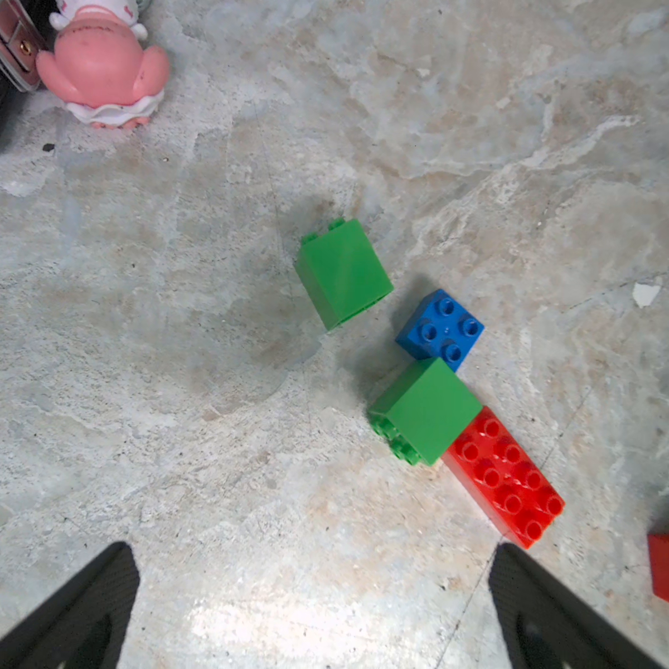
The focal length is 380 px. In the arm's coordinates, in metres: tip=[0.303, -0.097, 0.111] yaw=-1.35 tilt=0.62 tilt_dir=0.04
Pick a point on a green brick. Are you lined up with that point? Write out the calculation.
Green brick: at (421, 414)
Going straight down, the gripper lands at: (287, 472)
Gap right in the image: about 0.061 m
Gap up in the image: about 0.029 m
Image right, in the arm's axes = (cos(yaw), sin(yaw)) = (cos(-1.35), sin(-1.35)) = (0.219, -0.976)
Image up, in the arm's axes = (-sin(yaw), cos(yaw)) = (0.976, 0.219)
Move = gap right * image right + gap up * image up = 0.061 * (0.219, -0.976) + 0.029 * (0.976, 0.219) = (0.042, -0.053) m
New position = tip + move = (0.303, -0.097) + (0.042, -0.053) = (0.345, -0.150) m
Length of the move = sqrt(0.042^2 + (-0.053)^2) = 0.068 m
Lined up (within 0.02 m)? 0.068 >= 0.02, so no
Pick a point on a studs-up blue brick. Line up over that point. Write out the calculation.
Studs-up blue brick: at (440, 333)
Going straight down, the gripper lands at: (287, 472)
Gap right in the image: about 0.078 m
Gap up in the image: about 0.068 m
Image right, in the arm's axes = (cos(yaw), sin(yaw)) = (cos(-1.35), sin(-1.35)) = (0.219, -0.976)
Image up, in the arm's axes = (-sin(yaw), cos(yaw)) = (0.976, 0.219)
Move = gap right * image right + gap up * image up = 0.078 * (0.219, -0.976) + 0.068 * (0.976, 0.219) = (0.083, -0.061) m
New position = tip + move = (0.303, -0.097) + (0.083, -0.061) = (0.386, -0.158) m
Length of the move = sqrt(0.083^2 + (-0.061)^2) = 0.103 m
Lined up before the move (within 0.02 m)? 0.103 >= 0.02, so no
